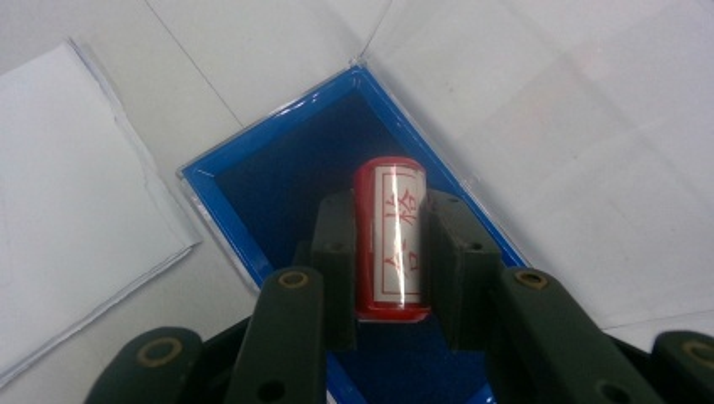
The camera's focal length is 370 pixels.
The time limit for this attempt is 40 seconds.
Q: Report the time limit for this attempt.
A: The time limit for this attempt is 40 seconds.
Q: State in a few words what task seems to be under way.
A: Picking up or placing a small cylinder
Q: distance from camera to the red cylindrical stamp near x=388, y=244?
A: 9.0 cm
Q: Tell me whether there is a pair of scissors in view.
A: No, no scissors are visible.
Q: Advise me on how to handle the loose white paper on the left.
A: Lift it gently by its edge so that it doesn't crease or tear.
